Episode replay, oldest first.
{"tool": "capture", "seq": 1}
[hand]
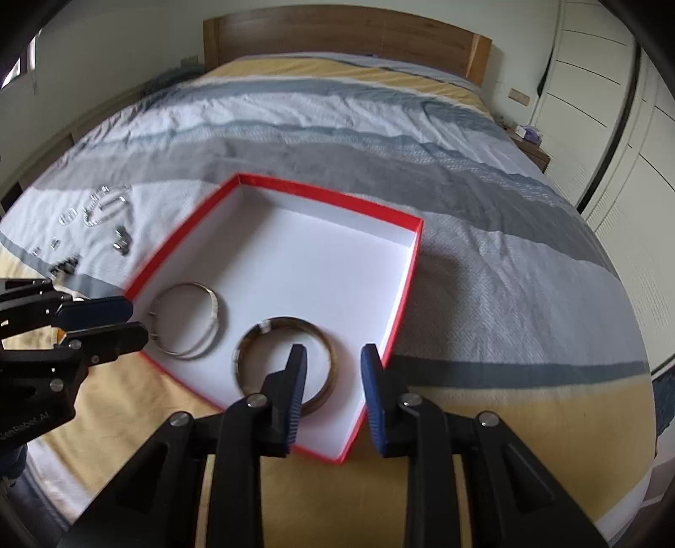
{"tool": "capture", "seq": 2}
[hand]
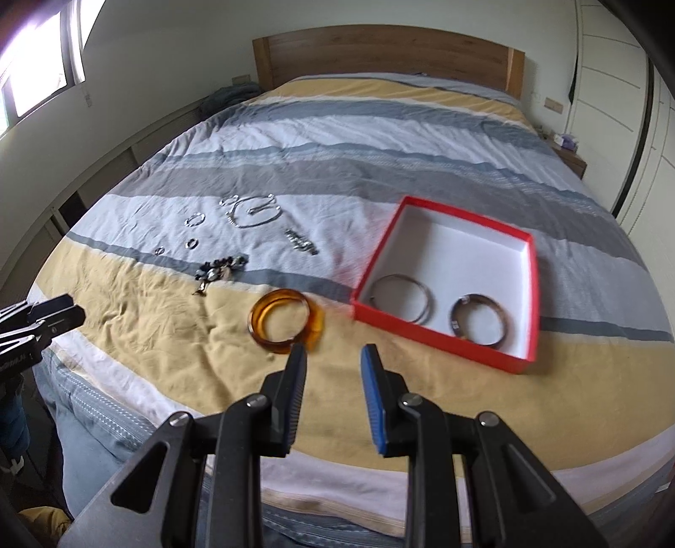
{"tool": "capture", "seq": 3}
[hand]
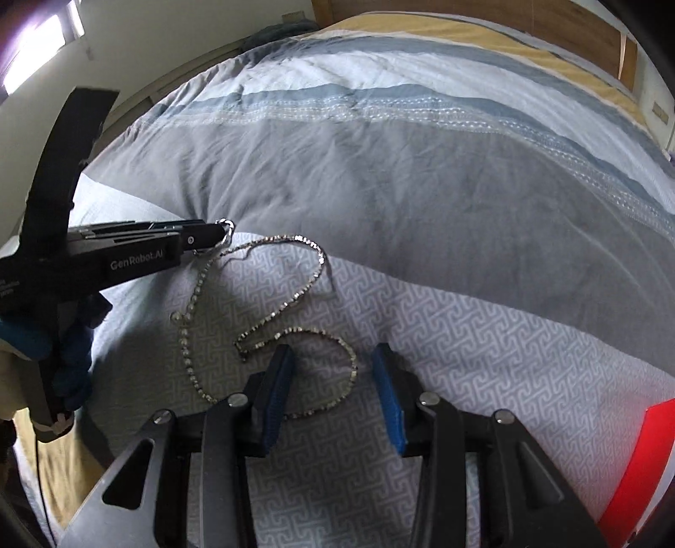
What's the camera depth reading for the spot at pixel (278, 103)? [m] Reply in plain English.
Maybe 0.276 meters.
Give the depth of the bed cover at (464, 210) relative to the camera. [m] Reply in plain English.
Roughly 0.130 meters from the viewpoint.
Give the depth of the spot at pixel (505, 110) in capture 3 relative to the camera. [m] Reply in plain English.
I'd estimate 0.196 meters.
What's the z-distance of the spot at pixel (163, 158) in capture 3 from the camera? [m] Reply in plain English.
0.258 meters or so.
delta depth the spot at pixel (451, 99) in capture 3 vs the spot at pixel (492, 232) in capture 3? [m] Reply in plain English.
That's about 0.092 meters.
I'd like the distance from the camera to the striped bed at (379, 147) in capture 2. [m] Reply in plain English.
0.578 meters, roughly.
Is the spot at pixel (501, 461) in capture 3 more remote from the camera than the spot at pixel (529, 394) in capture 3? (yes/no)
No.
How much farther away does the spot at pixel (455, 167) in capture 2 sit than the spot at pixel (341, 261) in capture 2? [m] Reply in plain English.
Roughly 0.170 meters farther from the camera.
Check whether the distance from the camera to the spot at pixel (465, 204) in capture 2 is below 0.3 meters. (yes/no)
No.
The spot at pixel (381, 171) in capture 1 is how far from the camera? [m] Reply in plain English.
That's 0.347 meters.
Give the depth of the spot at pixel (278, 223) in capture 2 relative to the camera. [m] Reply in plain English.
The camera is 0.397 meters from the spot at pixel (278, 223) in capture 2.
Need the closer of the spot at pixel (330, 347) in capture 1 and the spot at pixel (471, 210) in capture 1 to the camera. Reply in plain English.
The spot at pixel (330, 347) in capture 1, I think.
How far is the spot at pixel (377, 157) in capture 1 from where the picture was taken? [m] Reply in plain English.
Around 0.378 meters.
